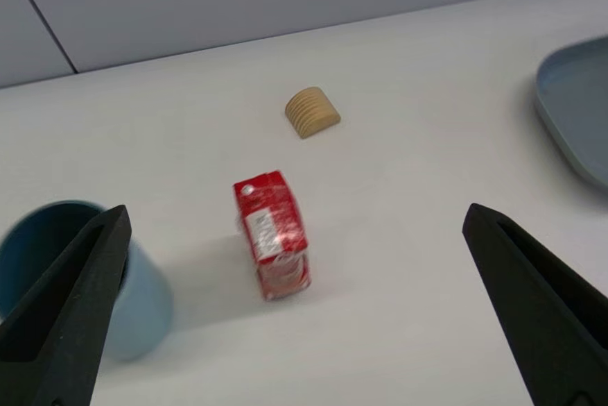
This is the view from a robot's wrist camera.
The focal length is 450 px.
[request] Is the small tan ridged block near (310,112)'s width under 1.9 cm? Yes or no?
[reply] No
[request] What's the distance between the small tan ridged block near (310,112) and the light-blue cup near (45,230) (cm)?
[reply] 21.3 cm
